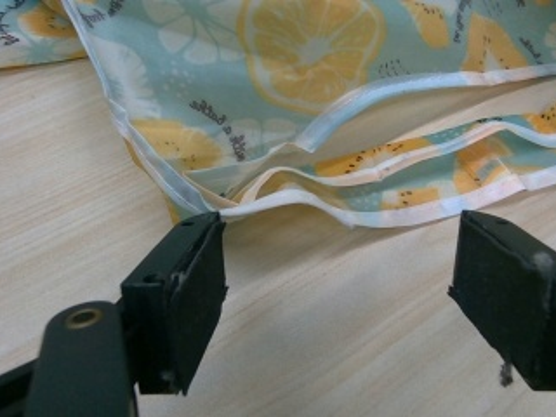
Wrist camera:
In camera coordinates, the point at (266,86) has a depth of 14.3 centimeters.
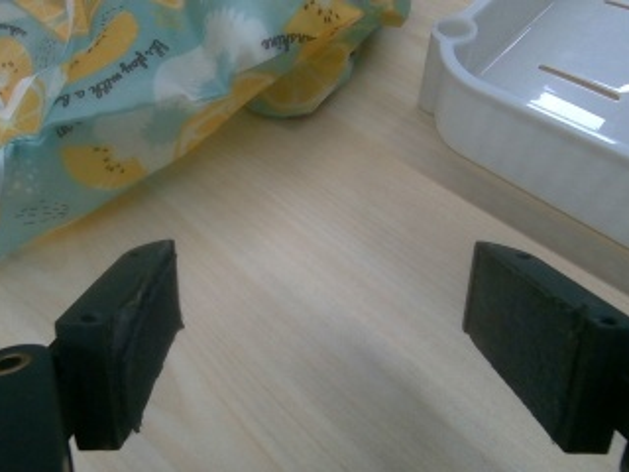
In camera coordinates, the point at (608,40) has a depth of 21.1 centimeters.
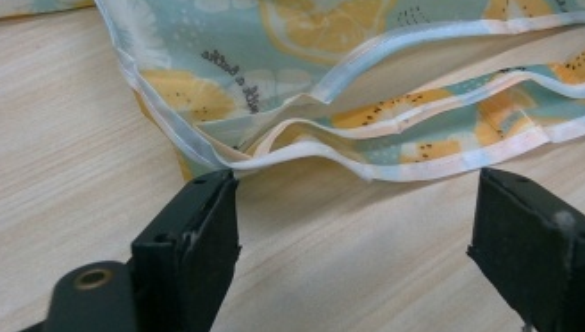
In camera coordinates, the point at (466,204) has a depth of 13.1 centimeters.
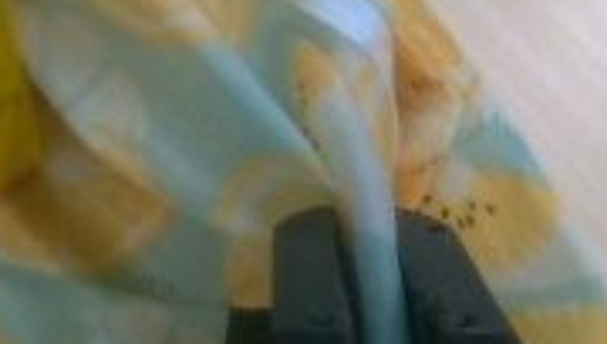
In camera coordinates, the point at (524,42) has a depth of 21.3 centimeters.
